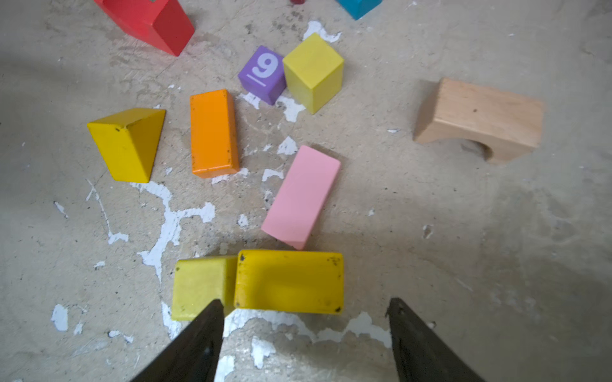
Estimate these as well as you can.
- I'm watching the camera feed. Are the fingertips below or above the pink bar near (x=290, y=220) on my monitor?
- In the image, the fingertips are below the pink bar near (x=290, y=220).
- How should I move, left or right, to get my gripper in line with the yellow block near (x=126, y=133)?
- That's left.
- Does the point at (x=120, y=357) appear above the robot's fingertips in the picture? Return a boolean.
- False.
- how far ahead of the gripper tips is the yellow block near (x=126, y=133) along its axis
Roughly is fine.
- 3 in more.
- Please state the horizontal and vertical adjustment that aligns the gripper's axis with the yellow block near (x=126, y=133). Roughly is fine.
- Move 5 in to the left and 2 in up.
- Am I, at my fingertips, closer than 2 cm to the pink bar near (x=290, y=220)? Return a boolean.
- False
